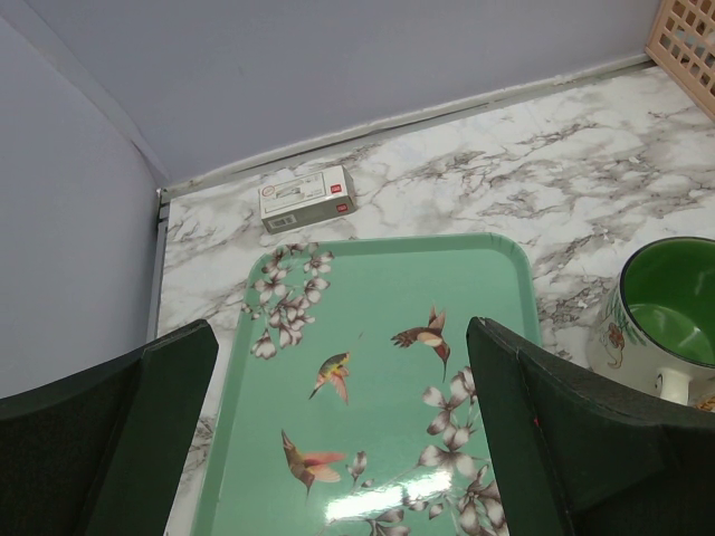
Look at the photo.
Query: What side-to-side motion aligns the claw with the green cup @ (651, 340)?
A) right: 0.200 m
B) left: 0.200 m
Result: A) right: 0.200 m
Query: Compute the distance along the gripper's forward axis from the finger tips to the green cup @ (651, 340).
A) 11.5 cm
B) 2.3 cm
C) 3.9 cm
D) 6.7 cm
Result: D) 6.7 cm
